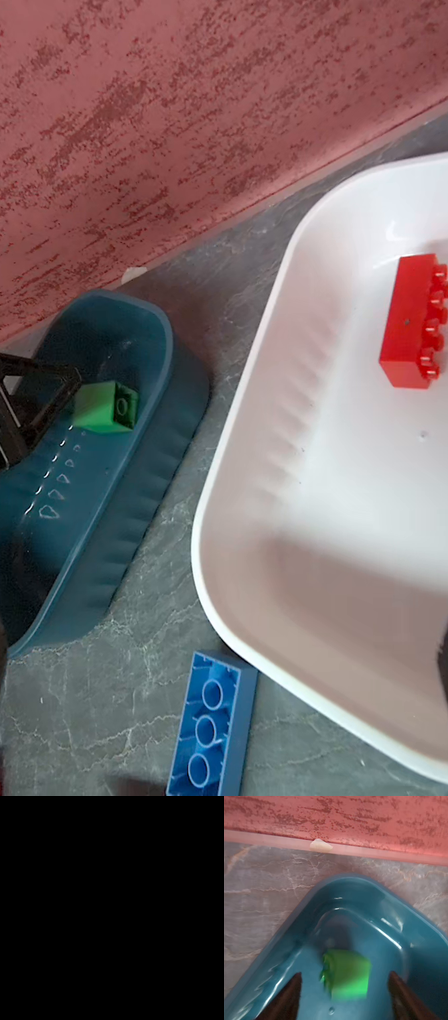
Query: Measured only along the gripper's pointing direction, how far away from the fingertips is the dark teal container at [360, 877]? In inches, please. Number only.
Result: 2.2
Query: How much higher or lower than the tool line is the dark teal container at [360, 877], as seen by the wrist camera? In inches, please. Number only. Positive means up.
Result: 2.3
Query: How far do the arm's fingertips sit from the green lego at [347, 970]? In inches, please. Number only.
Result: 1.2
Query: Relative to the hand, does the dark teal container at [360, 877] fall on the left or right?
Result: right
